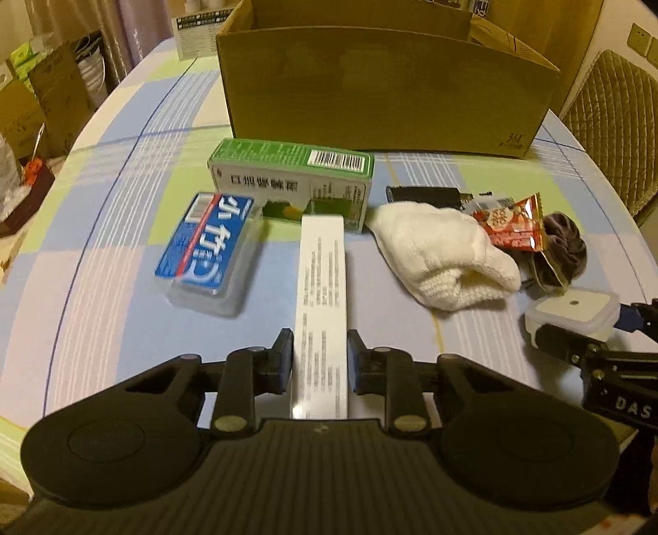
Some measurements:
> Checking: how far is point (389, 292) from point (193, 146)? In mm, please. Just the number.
251
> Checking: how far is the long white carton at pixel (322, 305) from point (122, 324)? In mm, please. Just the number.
150
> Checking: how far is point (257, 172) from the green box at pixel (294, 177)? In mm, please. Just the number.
26
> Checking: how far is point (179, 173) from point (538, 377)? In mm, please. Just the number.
359
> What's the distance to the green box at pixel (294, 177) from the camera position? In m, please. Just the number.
0.199
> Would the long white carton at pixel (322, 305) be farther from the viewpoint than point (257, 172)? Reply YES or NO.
NO
